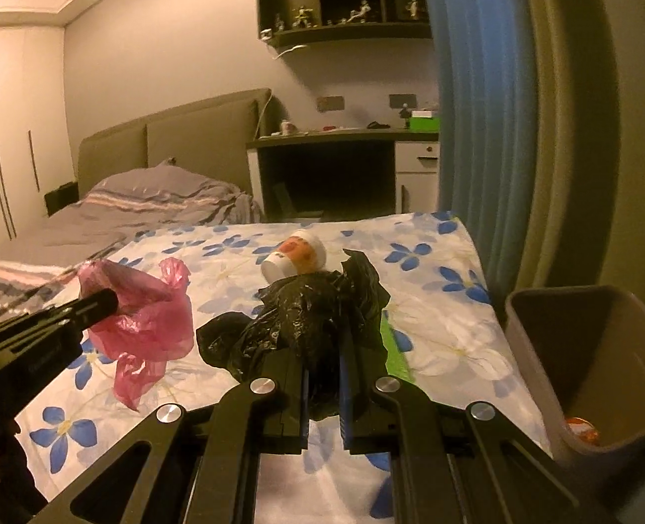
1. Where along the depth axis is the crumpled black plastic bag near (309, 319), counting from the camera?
113 mm
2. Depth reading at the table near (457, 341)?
313 mm
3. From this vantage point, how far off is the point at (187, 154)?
1733 mm
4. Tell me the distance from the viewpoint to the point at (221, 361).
138 mm
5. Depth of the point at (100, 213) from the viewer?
1469 mm
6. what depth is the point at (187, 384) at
283 mm
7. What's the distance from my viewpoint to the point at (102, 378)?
278 mm
